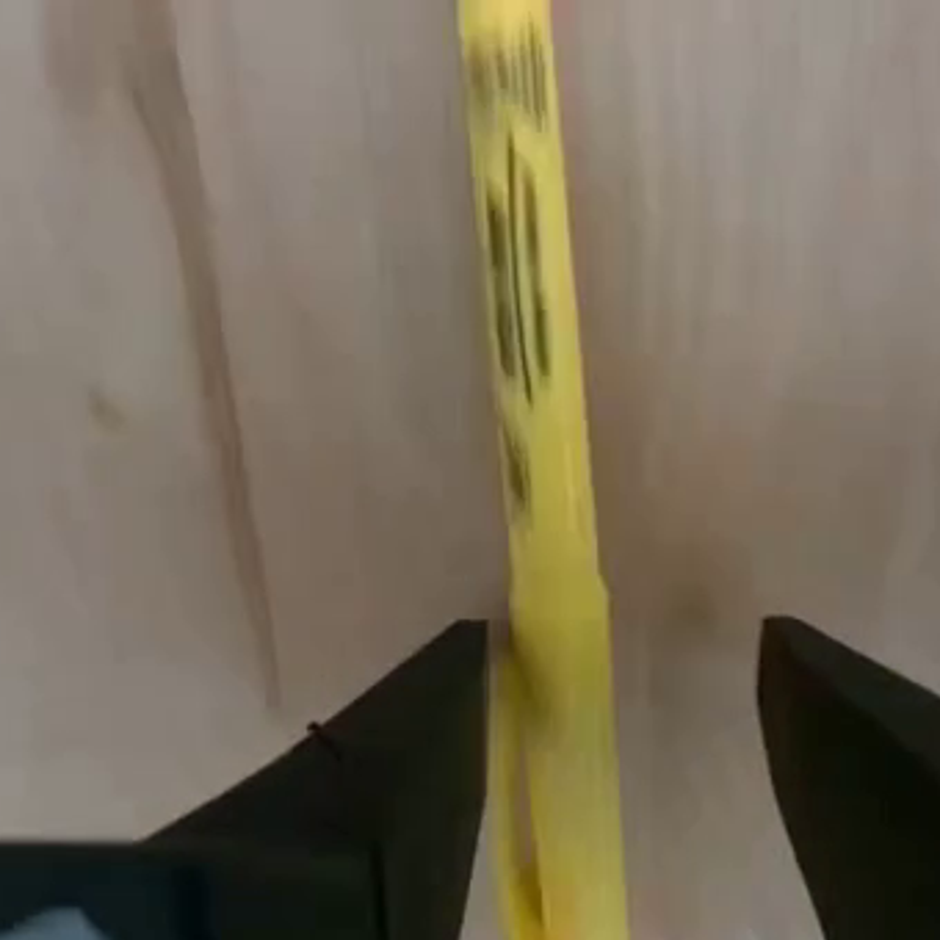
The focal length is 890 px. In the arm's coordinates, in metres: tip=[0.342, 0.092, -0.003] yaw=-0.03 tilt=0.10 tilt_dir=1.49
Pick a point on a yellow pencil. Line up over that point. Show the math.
Yellow pencil: pixel (537, 446)
Spot straight below the gripper: (622, 650)
Offset right in the image ≈ -0.010 m
Offset up in the image ≈ 0.026 m
Image right, in the arm's axes = (cos(yaw), sin(yaw)) = (cos(-0.03), sin(-0.03)) = (1.000, -0.030)
Image up, in the arm's axes = (-sin(yaw), cos(yaw)) = (0.030, 1.000)
Move = offset right * image right + offset up * image up = -0.010 * (1.000, -0.030) + 0.026 * (0.030, 1.000) = (-0.009, 0.026) m
Goal = tip + move = (0.342, 0.092) + (-0.009, 0.026) = (0.333, 0.118) m
Length of the move = sqrt((-0.009)^2 + 0.026^2) = 0.028 m
Lined up already (within 0.02 m)? 0.028 >= 0.02, so no
